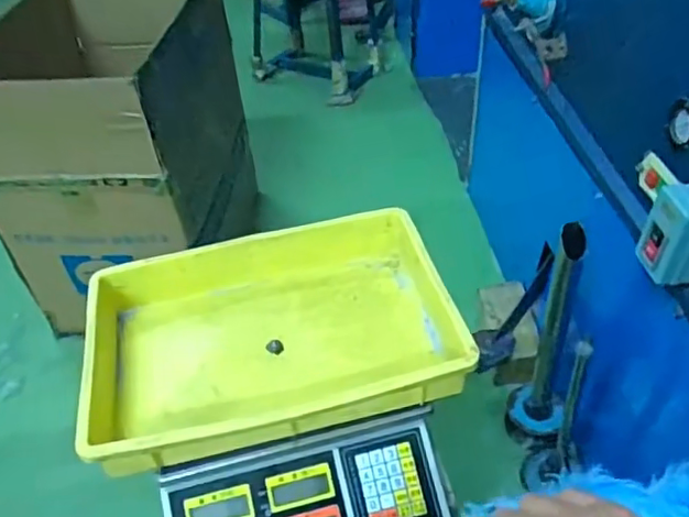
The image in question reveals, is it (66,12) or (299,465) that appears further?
(66,12)

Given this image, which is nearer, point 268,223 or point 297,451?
point 297,451

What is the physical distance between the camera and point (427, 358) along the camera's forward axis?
64.8cm

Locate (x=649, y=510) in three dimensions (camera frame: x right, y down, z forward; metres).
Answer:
(0.174, 0.144, 0.362)

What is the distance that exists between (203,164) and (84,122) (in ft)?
0.776

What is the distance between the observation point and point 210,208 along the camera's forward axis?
129.7 centimetres

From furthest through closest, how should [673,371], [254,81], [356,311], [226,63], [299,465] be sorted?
[254,81] → [226,63] → [673,371] → [356,311] → [299,465]

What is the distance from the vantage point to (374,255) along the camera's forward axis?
0.751 m

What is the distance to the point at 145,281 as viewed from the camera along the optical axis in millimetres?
713

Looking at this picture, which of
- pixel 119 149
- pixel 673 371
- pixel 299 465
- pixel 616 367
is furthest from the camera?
pixel 119 149

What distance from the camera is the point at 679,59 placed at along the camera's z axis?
72.5cm

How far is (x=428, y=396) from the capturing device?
597mm

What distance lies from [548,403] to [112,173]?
0.842 m

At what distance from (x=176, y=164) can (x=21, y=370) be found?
1.791 ft

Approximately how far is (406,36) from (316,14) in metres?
0.373

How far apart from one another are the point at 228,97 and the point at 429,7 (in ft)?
3.244

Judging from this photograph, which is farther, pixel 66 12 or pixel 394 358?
pixel 66 12

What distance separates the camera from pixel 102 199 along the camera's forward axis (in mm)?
1106

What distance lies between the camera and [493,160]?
1501 mm

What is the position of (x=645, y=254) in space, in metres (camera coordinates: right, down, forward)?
(0.341, -0.004, 0.723)

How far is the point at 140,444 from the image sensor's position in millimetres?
542

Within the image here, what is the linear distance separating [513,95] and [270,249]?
2.674 ft

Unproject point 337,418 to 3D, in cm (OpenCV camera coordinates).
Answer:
(-0.6, 14.4, 57.3)
